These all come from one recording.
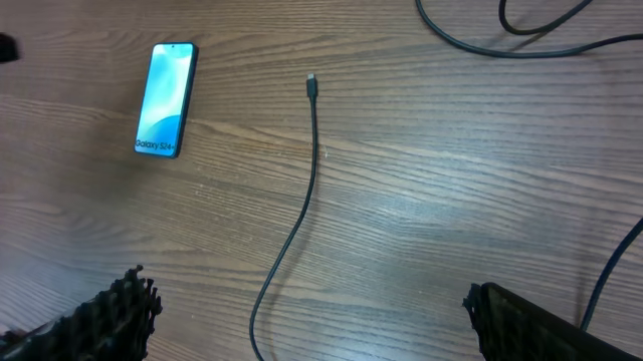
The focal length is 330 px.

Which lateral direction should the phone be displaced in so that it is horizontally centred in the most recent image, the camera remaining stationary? right
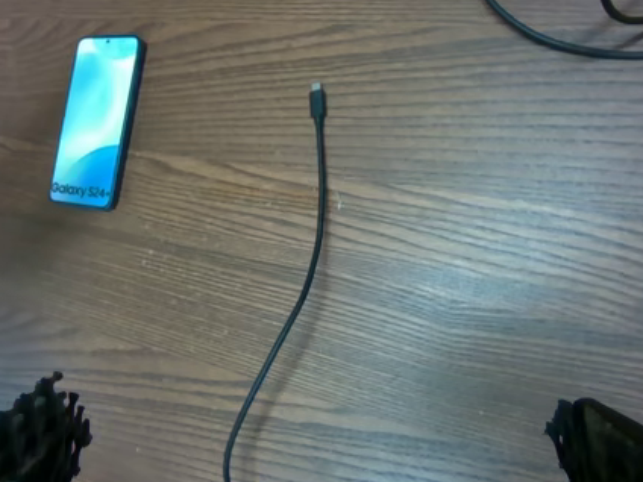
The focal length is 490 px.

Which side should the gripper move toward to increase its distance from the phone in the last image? right
